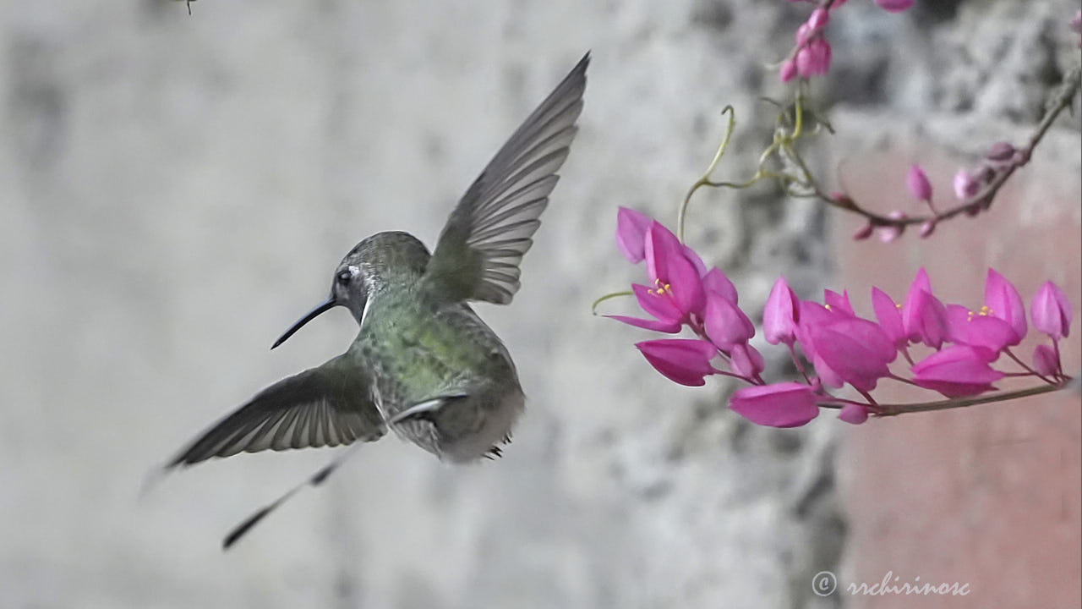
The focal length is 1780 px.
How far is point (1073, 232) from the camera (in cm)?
37.8
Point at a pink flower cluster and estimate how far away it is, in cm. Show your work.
Location: (827, 332)
Opposite edges: (614, 316), (1058, 355)
Span in pixels = √((1058 − 614)² + (355 − 316)²) = 446 px
Physical span ≈ 6.3 cm
Depth = focal length × physical span / span in pixels = 1780 × 6.3 / 446 = 25.1 cm
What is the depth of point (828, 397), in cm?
24.6
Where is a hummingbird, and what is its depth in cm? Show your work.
Location: (420, 326)
Opposite edges: (225, 547), (588, 53)
Span in pixels = √((588 − 225)² + (547 − 53)²) = 613 px
Physical span ≈ 9.7 cm
Depth = focal length × physical span / span in pixels = 1780 × 9.7 / 613 = 28.2 cm
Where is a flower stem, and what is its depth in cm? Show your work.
Location: (965, 400)
Opposite edges: (877, 413), (1065, 385)
Span in pixels = √((1065 − 877)² + (413 − 385)²) = 190 px
Physical span ≈ 2.6 cm
Depth = focal length × physical span / span in pixels = 1780 × 2.6 / 190 = 24.4 cm
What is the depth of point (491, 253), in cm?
29.8
